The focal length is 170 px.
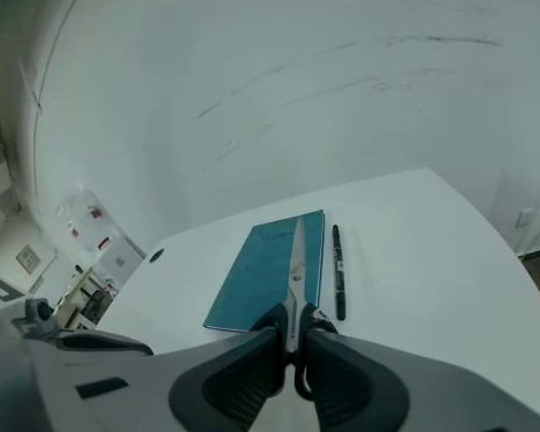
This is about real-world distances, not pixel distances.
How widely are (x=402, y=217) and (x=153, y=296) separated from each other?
1.706ft

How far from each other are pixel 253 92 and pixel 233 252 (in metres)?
0.471

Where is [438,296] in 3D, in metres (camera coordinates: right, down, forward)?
(0.162, 0.073, 0.111)

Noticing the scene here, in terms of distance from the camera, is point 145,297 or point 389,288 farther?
point 145,297

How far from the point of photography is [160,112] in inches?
22.84

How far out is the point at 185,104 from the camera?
54.8 cm

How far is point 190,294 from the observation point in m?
0.287

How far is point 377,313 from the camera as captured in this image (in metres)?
0.131

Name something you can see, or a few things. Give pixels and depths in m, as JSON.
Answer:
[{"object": "notebook", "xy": [265, 271], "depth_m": 0.235}, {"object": "pen", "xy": [339, 273], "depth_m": 0.182}]

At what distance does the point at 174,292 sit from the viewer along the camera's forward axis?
1.039 feet

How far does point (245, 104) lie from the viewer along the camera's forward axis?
1.680ft

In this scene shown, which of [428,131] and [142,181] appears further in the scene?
[142,181]

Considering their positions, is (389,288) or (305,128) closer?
(389,288)

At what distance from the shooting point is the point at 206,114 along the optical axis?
0.557 metres

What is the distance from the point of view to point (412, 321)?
107 millimetres

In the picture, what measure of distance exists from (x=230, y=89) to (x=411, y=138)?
570 millimetres

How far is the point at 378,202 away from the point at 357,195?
52 mm

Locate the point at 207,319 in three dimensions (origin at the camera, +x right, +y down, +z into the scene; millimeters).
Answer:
(-89, 139, 208)
